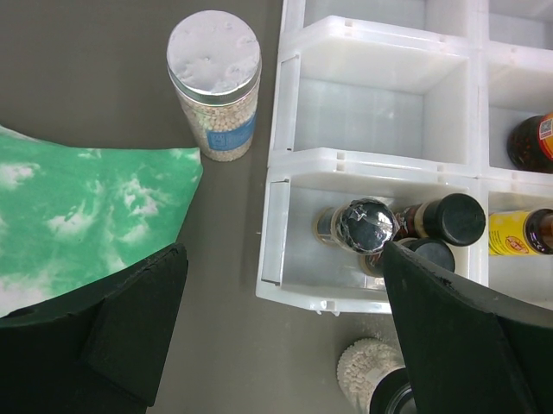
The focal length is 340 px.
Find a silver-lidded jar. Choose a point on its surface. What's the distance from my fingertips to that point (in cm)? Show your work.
Where the fingertips would meet: pixel (283, 251), depth ≈ 14.9 cm
Silver-lidded jar: pixel (213, 52), depth ≈ 20.1 cm
Forward = object depth − fingertip depth = 20.1 − 14.9 = 5.2 cm
Right of the fingertips ≈ -4.1 cm
Down from the fingertips ≈ -11.2 cm
Distance = √(forward² + right² + down²) = √(5.2² + (-4.1)² + (-11.2)²) = 13.0 cm
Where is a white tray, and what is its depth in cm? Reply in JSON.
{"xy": [402, 95], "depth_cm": 37.6}
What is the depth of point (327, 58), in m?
0.323
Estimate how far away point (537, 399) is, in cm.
6.1
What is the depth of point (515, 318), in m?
0.067
